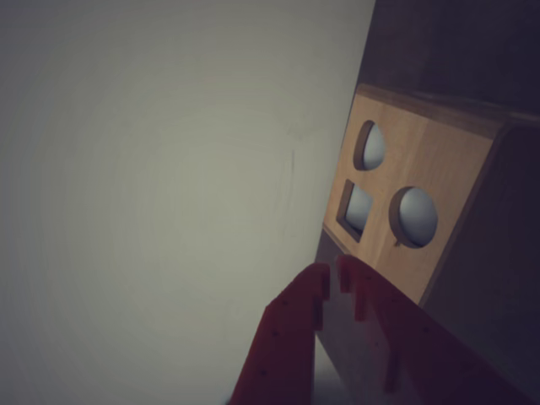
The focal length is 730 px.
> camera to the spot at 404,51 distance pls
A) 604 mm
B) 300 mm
B
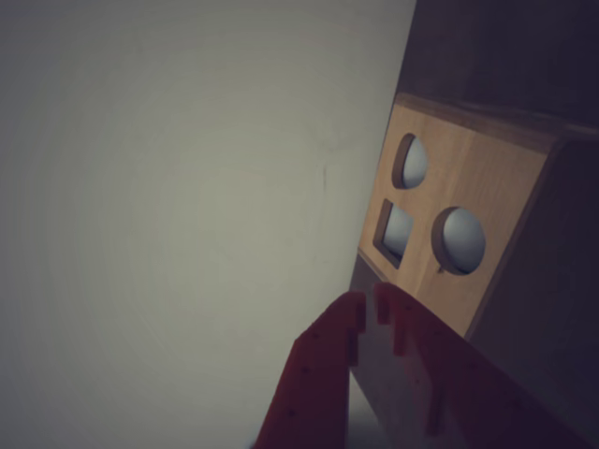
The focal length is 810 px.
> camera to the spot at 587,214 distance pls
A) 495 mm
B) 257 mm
B
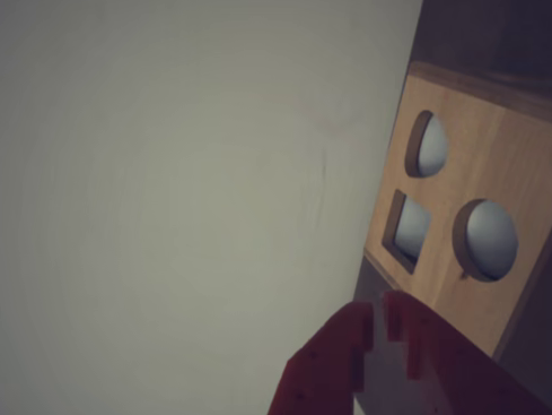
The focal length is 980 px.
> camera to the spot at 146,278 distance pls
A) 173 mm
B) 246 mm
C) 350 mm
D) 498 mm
C
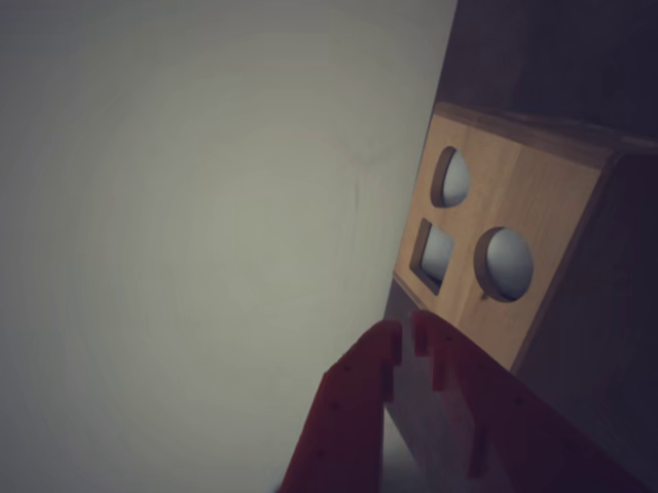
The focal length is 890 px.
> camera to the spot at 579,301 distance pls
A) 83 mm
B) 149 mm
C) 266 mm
C
